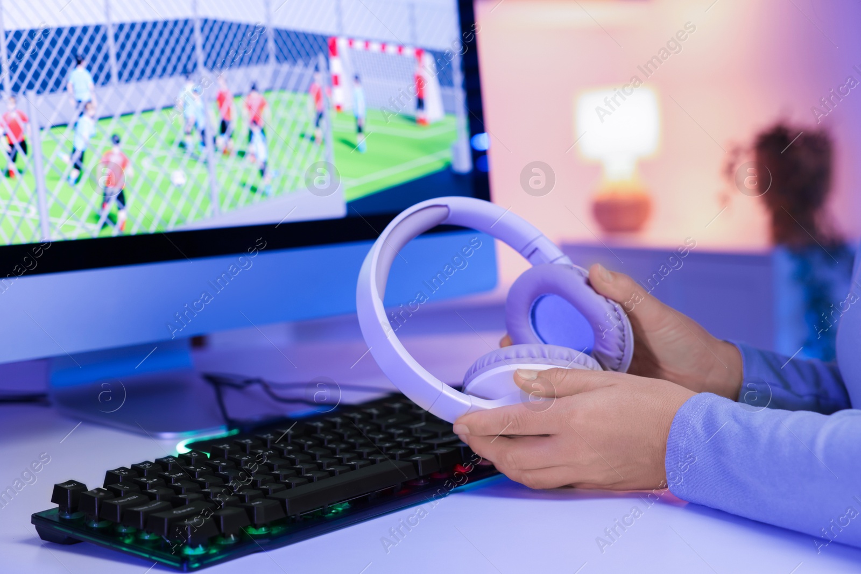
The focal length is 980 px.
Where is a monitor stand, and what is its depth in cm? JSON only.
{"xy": [138, 391], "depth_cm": 87.9}
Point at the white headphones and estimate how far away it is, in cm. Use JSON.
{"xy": [523, 313], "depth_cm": 71.1}
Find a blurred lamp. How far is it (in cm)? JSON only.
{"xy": [618, 150], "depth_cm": 264.0}
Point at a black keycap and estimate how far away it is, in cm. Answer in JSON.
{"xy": [345, 486], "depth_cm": 57.2}
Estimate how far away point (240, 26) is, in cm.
85.8
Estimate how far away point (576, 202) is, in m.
2.686
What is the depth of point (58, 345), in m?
0.752
